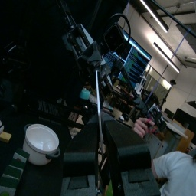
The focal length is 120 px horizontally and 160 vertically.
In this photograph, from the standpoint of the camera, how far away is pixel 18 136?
0.438m

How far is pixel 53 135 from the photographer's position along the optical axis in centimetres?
46.3

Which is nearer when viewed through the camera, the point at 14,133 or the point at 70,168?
the point at 70,168

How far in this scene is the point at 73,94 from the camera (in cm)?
101.1

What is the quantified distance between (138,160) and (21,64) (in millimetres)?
568

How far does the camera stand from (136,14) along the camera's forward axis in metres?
3.722

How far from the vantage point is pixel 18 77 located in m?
0.504

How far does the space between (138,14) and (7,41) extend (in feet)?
13.138

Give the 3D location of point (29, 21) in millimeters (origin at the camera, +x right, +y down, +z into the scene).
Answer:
(-288, -243, 498)

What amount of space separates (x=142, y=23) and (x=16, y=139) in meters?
4.229

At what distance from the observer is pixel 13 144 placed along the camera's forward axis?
399 millimetres

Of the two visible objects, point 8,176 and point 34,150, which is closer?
point 8,176

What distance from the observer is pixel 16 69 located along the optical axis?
491 millimetres

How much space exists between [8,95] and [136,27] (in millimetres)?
4030

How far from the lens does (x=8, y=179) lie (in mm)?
272

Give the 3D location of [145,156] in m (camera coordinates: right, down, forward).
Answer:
(0.028, 0.026, 0.071)

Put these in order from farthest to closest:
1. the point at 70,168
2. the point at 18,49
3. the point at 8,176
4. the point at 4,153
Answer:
1. the point at 18,49
2. the point at 4,153
3. the point at 8,176
4. the point at 70,168
